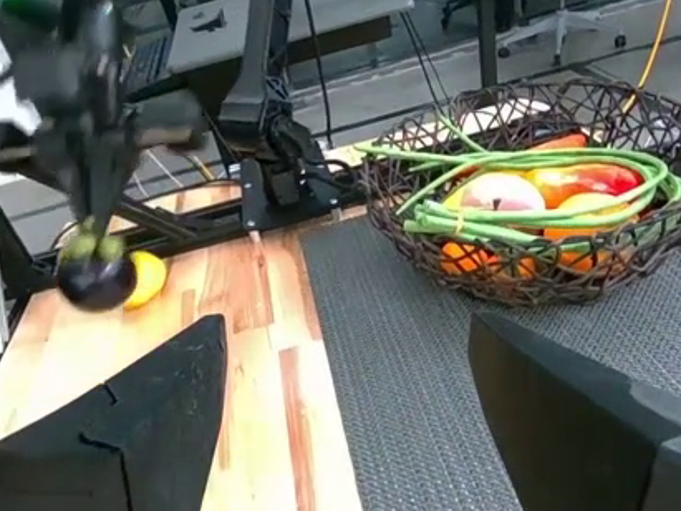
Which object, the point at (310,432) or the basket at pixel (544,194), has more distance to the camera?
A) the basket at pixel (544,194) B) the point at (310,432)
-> A
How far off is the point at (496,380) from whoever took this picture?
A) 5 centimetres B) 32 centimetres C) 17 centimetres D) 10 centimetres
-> D
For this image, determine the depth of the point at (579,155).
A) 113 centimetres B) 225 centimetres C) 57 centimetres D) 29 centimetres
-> C
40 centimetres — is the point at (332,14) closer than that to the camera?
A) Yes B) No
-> B
